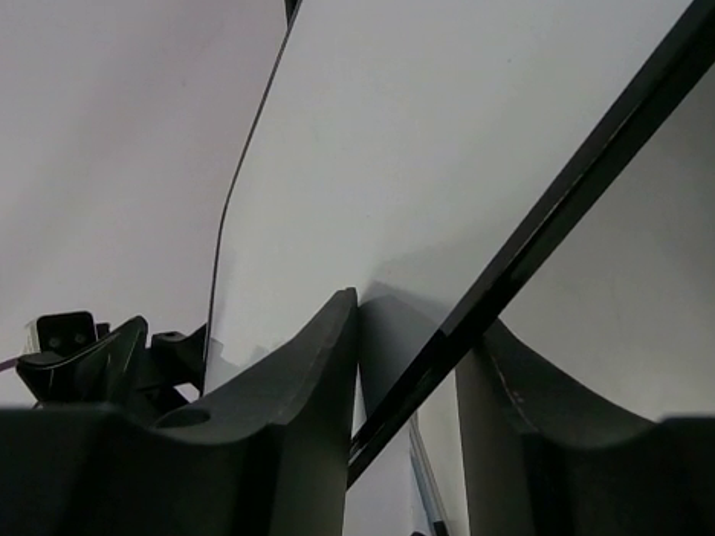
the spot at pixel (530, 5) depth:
10.0 cm
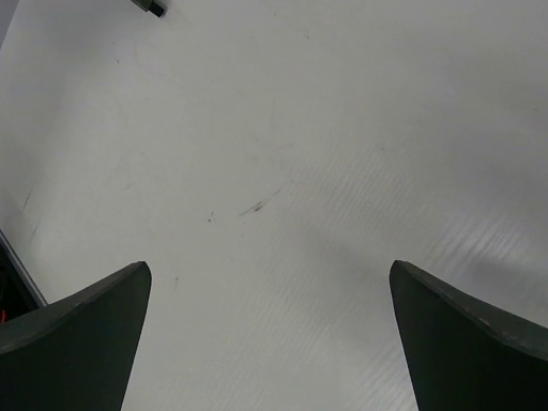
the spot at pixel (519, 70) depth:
23.5 cm
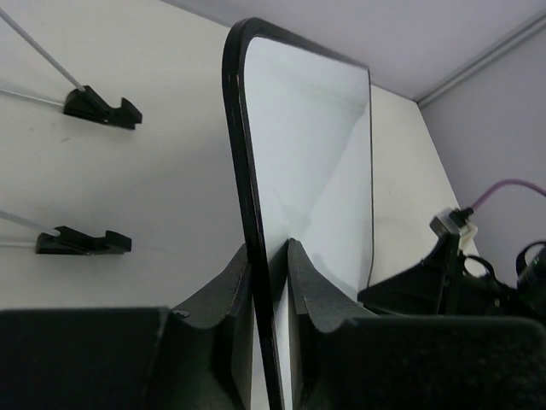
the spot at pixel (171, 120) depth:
42.0 cm
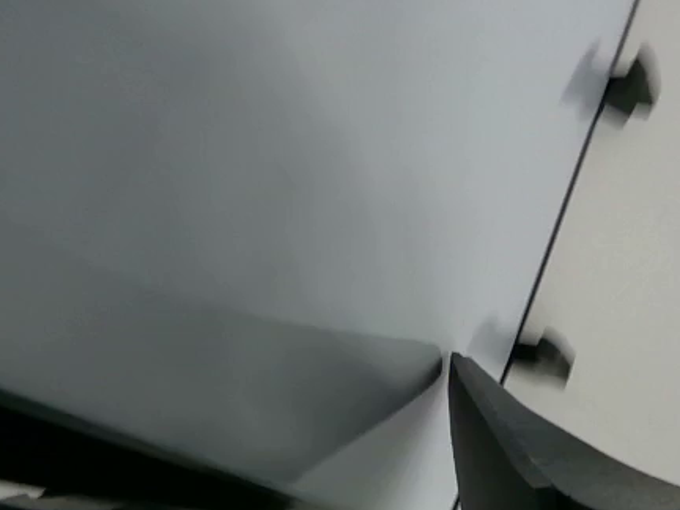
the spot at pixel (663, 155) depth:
31.6 cm
